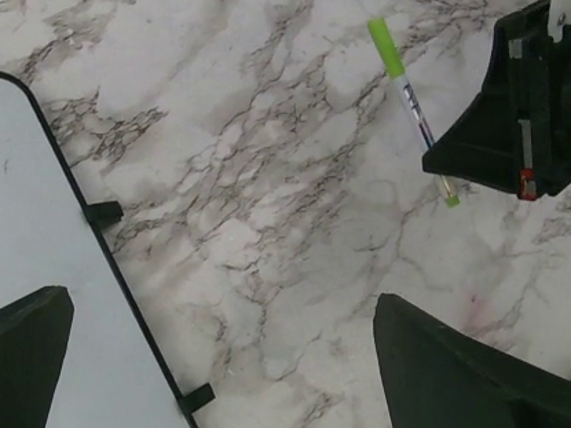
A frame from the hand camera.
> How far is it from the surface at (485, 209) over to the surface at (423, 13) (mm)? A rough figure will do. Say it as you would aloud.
One hundred ninety-one millimetres.
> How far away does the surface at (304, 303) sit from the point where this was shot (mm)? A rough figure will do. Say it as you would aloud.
Four hundred thirty-four millimetres.
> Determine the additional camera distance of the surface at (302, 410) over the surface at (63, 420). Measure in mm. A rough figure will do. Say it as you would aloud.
One hundred four millimetres.
